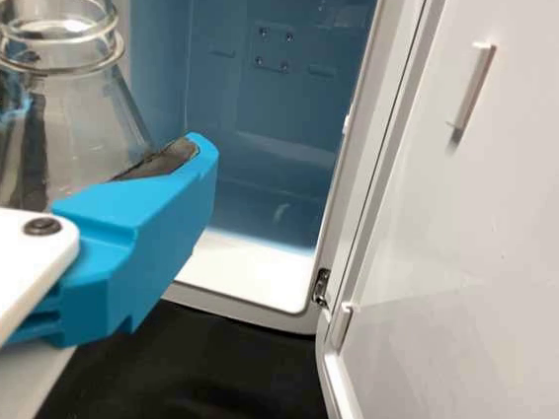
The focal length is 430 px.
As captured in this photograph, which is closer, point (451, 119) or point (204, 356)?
point (451, 119)

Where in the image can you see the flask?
(53, 92)

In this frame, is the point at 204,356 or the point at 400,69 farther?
the point at 204,356

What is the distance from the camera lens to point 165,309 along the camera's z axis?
1.236ft

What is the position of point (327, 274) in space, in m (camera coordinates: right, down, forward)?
(0.037, 0.051, 0.335)

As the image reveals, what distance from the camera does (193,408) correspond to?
0.299 meters

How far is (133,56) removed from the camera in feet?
1.261

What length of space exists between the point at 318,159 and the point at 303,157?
1.8cm

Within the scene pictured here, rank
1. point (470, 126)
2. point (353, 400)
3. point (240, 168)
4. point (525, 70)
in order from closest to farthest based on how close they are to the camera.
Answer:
point (525, 70) < point (470, 126) < point (353, 400) < point (240, 168)

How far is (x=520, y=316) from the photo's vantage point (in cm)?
14.5

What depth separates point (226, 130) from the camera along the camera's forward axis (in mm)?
519

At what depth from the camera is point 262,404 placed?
309 millimetres

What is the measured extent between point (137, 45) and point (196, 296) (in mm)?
232

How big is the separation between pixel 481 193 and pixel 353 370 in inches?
6.34

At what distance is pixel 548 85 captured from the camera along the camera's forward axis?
141 mm

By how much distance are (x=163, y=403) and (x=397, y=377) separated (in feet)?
0.541

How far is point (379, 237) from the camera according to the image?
25.6 centimetres

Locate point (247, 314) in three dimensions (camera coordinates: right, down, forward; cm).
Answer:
(-2.8, 9.1, 37.1)
